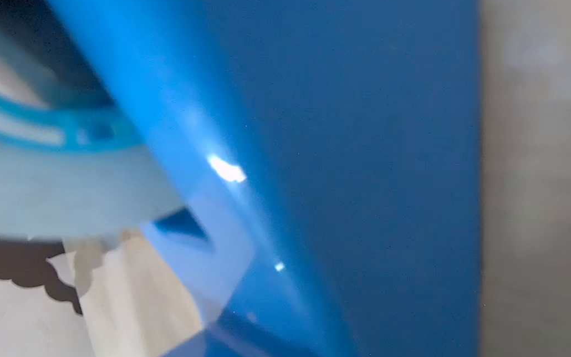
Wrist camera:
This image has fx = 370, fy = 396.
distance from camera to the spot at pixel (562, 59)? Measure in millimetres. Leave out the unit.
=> 39
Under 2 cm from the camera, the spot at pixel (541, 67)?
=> No.
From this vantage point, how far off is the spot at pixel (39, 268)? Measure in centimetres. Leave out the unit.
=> 59.6
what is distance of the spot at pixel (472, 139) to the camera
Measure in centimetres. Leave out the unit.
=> 4.7
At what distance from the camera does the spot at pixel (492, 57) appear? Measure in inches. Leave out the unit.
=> 1.7
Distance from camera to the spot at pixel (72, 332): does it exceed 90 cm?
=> No.
